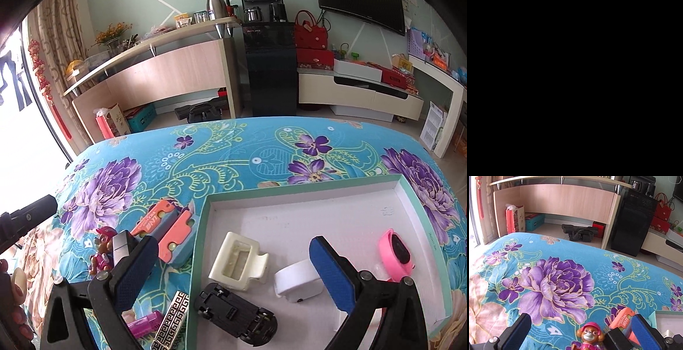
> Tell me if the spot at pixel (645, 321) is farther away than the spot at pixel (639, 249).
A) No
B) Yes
A
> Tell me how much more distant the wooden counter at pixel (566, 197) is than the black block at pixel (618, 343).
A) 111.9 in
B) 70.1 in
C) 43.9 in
C
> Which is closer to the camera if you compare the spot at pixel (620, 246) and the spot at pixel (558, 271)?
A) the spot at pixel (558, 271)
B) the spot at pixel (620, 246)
A
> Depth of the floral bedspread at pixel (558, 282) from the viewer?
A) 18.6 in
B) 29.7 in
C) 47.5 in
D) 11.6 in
D
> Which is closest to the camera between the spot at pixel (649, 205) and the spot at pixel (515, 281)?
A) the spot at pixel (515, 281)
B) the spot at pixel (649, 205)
A
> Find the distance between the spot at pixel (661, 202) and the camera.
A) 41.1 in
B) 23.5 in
A
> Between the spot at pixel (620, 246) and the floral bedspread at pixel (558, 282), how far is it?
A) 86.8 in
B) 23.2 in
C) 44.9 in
C
